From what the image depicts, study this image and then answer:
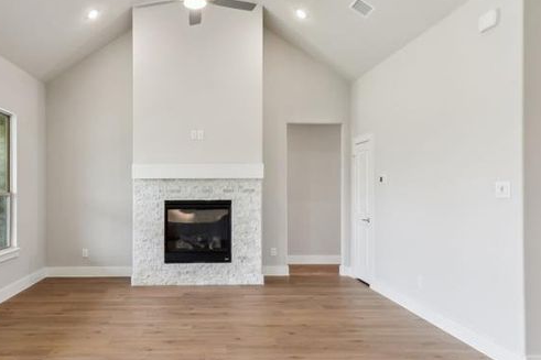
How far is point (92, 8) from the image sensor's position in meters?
4.93

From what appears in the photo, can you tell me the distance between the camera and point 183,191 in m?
5.77

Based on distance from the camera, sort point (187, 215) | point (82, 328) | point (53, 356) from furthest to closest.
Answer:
point (187, 215) → point (82, 328) → point (53, 356)

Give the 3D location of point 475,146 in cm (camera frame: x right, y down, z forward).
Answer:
(157, -26, 379)

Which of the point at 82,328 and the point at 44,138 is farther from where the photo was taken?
the point at 44,138

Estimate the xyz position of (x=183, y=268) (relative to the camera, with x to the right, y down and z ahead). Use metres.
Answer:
(-1.18, 1.17, 5.72)

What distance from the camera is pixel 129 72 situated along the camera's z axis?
622 centimetres

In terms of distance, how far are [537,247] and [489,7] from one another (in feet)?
5.84

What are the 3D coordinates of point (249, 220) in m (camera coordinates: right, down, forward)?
(-0.31, 0.55, 5.91)

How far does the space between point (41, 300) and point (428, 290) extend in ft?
13.5

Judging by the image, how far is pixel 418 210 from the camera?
477cm

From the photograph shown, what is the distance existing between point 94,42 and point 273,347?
4676 mm

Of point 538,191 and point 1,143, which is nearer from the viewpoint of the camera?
point 538,191

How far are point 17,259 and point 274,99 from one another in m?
4.16

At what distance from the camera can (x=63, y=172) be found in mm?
6019

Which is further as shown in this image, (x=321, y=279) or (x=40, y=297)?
(x=321, y=279)

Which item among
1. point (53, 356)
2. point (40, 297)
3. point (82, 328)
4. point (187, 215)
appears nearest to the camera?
point (53, 356)

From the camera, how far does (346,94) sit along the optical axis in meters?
6.81

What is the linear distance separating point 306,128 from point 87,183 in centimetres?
358

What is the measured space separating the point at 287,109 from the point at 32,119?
11.8 feet

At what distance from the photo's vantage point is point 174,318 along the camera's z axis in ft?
13.8

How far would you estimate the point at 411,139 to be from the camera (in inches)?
194

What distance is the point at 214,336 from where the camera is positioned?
3743 mm
